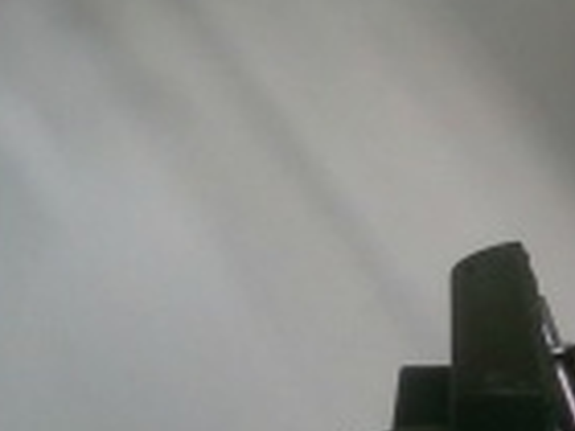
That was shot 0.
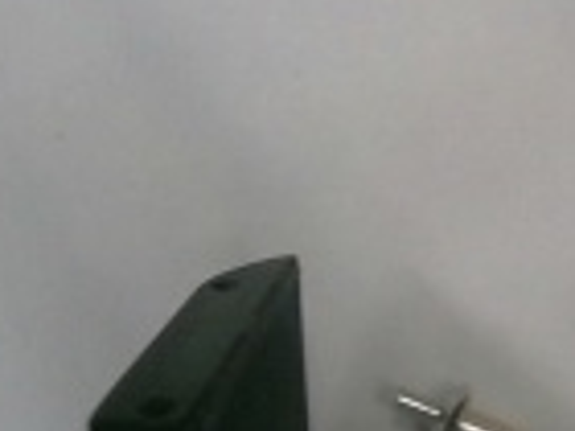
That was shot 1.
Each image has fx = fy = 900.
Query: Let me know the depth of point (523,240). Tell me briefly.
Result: Looks like 116 millimeters.
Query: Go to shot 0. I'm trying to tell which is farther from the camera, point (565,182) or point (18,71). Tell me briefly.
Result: Point (18,71).
